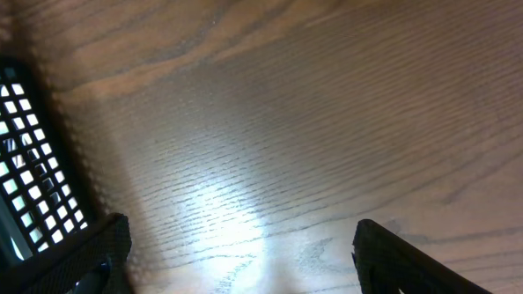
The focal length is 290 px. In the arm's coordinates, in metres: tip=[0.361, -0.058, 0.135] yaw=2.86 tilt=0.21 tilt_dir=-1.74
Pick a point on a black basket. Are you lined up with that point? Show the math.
Black basket: at (9, 153)
Spot straight below the gripper: (244, 137)
Offset right in the picture ~ -0.155 m
Offset up in the picture ~ 0.000 m
Picture right, in the arm's axes = (cos(yaw), sin(yaw)) = (cos(2.86), sin(2.86)) = (-0.961, 0.278)
Picture up, in the arm's axes = (-sin(yaw), cos(yaw)) = (-0.278, -0.961)
Move = offset right * picture right + offset up * picture up = -0.155 * (-0.961, 0.278) + 0.000 * (-0.278, -0.961) = (0.149, -0.043) m
New position = tip + move = (0.361, -0.058) + (0.149, -0.043) = (0.510, -0.101) m
Length of the move = sqrt(0.149**2 + (-0.043)**2) = 0.155 m
Lined up (within 0.02 m)? 0.155 >= 0.02, so no
